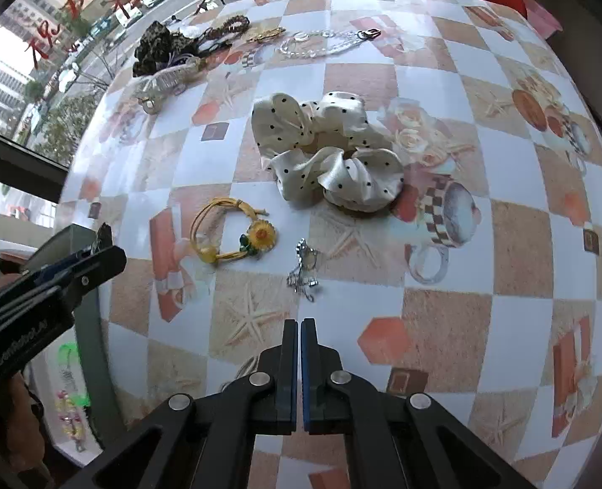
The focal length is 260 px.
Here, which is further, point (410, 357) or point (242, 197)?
point (242, 197)

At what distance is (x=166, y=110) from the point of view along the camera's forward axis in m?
0.238

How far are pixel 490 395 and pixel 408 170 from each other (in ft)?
0.546

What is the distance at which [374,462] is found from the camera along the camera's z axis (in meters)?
0.042

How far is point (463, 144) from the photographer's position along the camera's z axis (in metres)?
0.157

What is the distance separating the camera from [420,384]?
0.132 meters

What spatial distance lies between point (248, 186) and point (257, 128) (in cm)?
5.3

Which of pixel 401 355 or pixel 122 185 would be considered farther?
pixel 122 185

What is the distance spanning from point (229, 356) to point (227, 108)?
21.4 centimetres

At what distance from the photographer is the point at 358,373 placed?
0.468 feet

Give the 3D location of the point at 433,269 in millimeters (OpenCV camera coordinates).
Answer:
(83, 15, 146)

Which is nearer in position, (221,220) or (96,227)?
(221,220)

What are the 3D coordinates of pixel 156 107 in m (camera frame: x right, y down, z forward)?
(-0.169, -0.166, 0.241)

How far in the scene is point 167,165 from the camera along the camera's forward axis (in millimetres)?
215

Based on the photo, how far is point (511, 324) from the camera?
124 mm

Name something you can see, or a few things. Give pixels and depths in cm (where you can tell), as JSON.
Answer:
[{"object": "cream polka-dot scrunchie", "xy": [328, 152], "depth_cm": 15.4}, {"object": "yellow sunflower hair tie", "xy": [236, 236]}, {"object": "silver earring", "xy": [303, 270], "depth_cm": 16.5}]

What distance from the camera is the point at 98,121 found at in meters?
0.282

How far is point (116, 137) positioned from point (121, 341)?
9.93 inches
